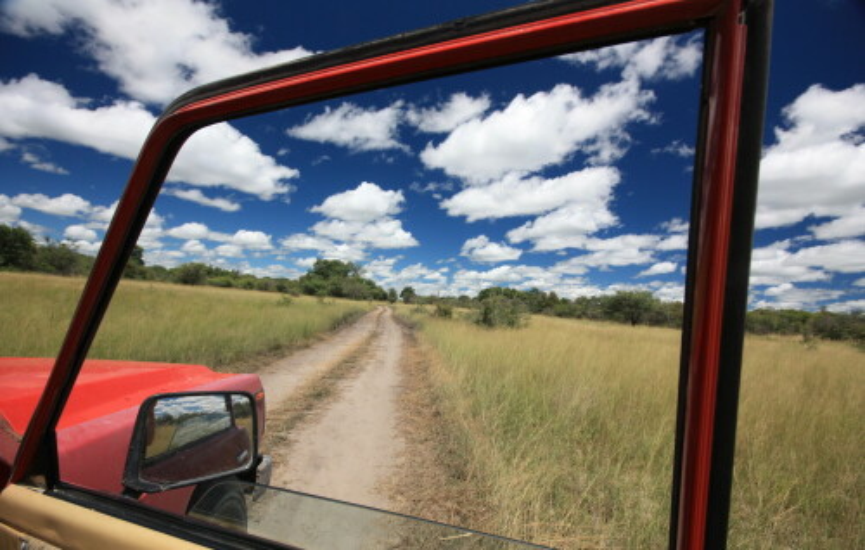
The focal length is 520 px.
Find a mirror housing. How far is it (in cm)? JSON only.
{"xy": [191, 440], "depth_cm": 80.8}
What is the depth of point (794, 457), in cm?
106.9
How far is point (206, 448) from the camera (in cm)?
81.1
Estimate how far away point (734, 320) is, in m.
0.465
